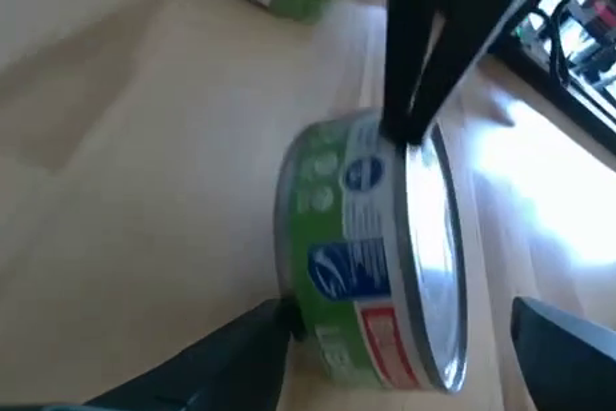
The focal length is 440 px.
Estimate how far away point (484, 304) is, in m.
0.214
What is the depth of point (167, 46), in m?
0.177
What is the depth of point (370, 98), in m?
0.254
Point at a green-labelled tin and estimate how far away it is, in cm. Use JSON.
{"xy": [367, 228], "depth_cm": 9.3}
